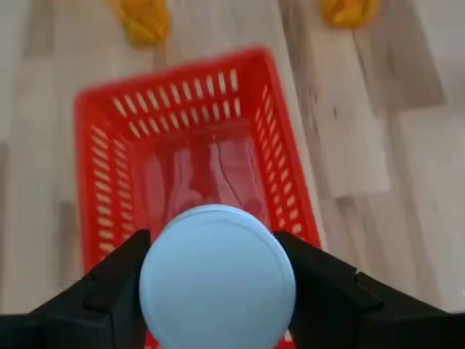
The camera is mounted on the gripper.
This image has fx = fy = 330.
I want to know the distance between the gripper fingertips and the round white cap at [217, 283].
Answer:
The gap is 3.3 cm.
